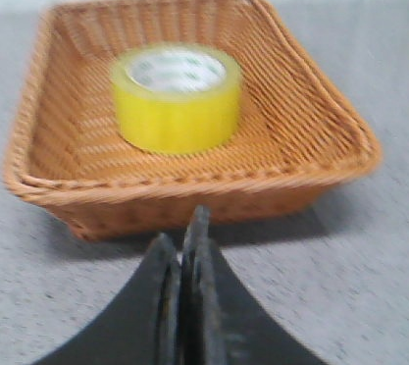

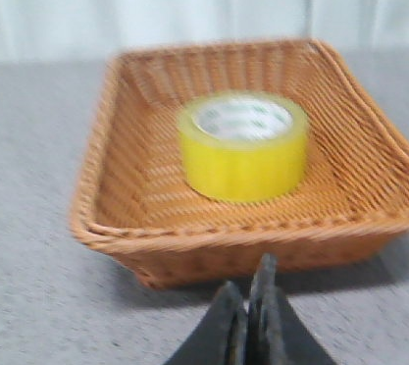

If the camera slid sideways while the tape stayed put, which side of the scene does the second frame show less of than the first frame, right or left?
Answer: right
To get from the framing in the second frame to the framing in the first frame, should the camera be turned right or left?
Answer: right
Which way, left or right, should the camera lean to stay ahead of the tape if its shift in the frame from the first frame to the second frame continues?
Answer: right
